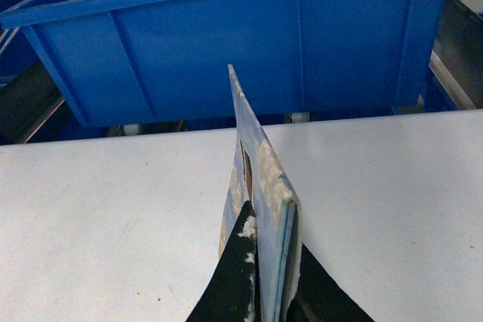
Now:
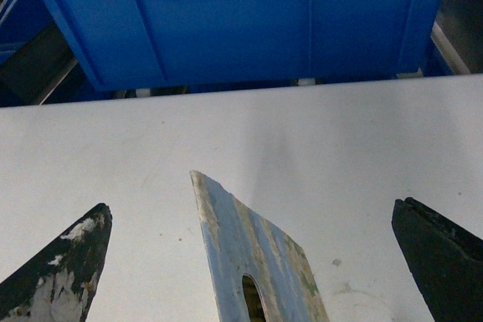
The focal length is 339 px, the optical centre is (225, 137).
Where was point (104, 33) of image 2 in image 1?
[89, 69]
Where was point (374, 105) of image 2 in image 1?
[372, 143]
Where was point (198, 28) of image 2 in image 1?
[185, 63]
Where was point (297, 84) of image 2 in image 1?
[291, 119]
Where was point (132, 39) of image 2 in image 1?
[118, 75]
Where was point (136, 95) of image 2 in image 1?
[124, 132]
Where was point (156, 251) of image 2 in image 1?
[132, 313]
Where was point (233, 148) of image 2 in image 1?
[220, 192]
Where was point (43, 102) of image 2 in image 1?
[28, 141]
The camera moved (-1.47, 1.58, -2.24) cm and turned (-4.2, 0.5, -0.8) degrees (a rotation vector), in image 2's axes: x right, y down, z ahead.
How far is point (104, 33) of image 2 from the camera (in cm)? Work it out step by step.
Same point in image 1: (89, 69)
Lens distortion: small
With the camera's turn undone = (89, 69) rotated by (4.2, -0.5, 0.8) degrees = (84, 40)
Parallax in x = 84 - 104 = -20 px
Pixels from centre = 84 - 225 = -141 px
Depth = (focal length × move right - pixels from centre × move ahead) / parallax = (339 × (-1.47) - (-141) × (-2.24)) / (-20) = (-498.33 - 315.84) / (-20) = -814.17 / (-20) = 40.7 cm
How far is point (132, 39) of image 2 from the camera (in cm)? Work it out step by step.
Same point in image 1: (118, 75)
Lens distortion: small
With the camera's turn undone = (118, 75) rotated by (4.2, -0.5, 0.8) degrees = (114, 47)
Parallax in x = 114 - 132 = -18 px
Pixels from centre = 114 - 225 = -111 px
Depth = (focal length × move right - pixels from centre × move ahead) / parallax = (339 × (-1.47) - (-111) × (-2.24)) / (-18) = (-498.33 - 248.64) / (-18) = -746.97 / (-18) = 41.5 cm
